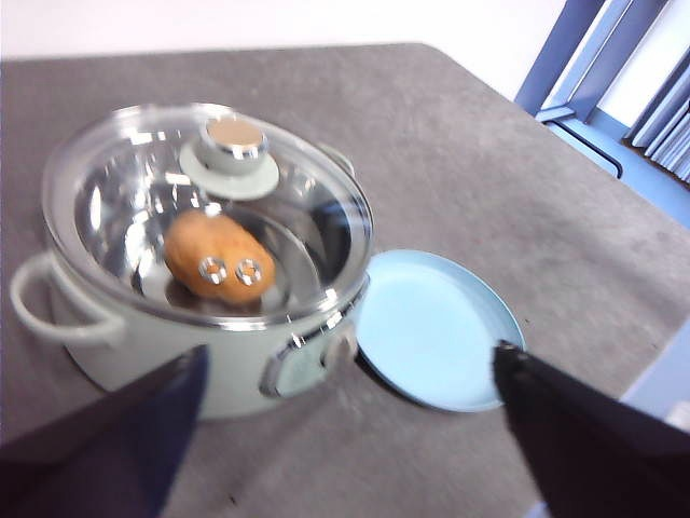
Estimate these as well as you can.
1. Should a person facing the camera turn right to look at the lid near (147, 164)?
Yes.
2. In the picture, is moving to the lid from the centre a move away from or towards the right edge?
Away from.
